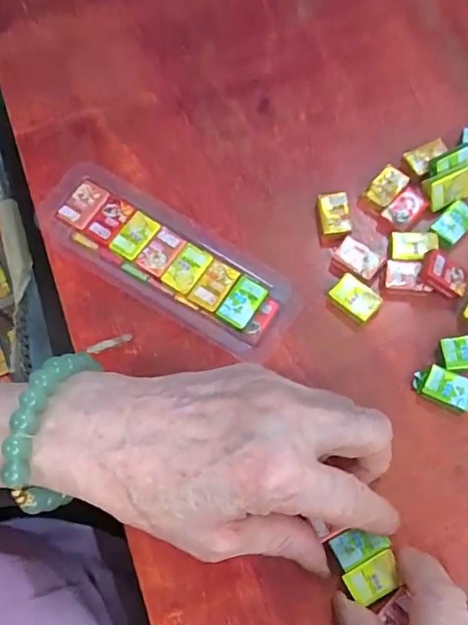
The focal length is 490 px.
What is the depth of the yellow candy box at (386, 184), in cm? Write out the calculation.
Edges: (400, 170), (369, 204)
Physical size ~ 2.6 cm
Size in the image = sqrt((400 - 369)**2 + (204 - 170)**2) = 46 px
Depth = focal length * physical size / size in the image = 490 * 2.6 / 46 = 27.7 cm
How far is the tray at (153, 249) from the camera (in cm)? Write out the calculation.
Edges: (52, 190), (282, 330)
Physical size ~ 14.4 cm
Size in the image = sqrt((282 - 52)**2 + (330 - 190)**2) = 269 px
Depth = focal length * physical size / size in the image = 490 * 14.4 / 269 = 26.2 cm
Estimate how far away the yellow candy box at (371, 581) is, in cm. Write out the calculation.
Edges: (347, 590), (396, 561)
Physical size ~ 2.6 cm
Size in the image = sqrt((396 - 347)**2 + (590 - 561)**2) = 57 px
Depth = focal length * physical size / size in the image = 490 * 2.6 / 57 = 22.4 cm
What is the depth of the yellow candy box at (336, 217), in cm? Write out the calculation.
Edges: (331, 193), (337, 237)
Physical size ~ 2.5 cm
Size in the image = sqrt((337 - 331)**2 + (237 - 193)**2) = 44 px
Depth = focal length * physical size / size in the image = 490 * 2.5 / 44 = 27.8 cm
